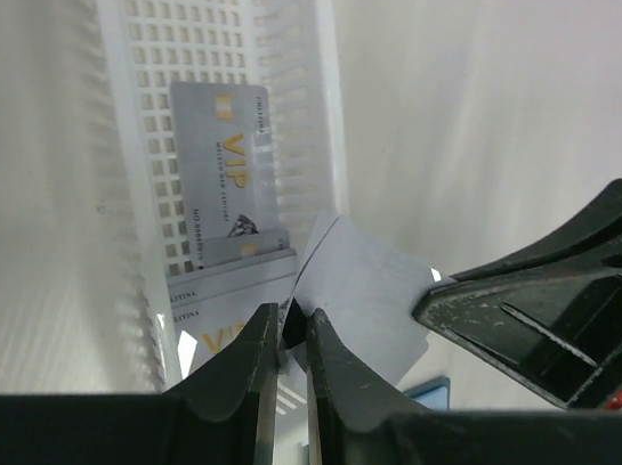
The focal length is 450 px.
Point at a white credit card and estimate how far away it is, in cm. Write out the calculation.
Location: (220, 120)
Edge pixels: (218, 85), (232, 235)
Span in pixels = sqrt((232 - 218)**2 + (235 - 85)**2) = 151 px
Physical span ~ 7.2 cm
Distance = focal length * physical span / span in pixels = 450 * 7.2 / 151 = 21.5 cm
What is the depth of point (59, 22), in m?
0.172
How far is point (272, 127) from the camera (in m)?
0.231
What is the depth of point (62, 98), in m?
0.176
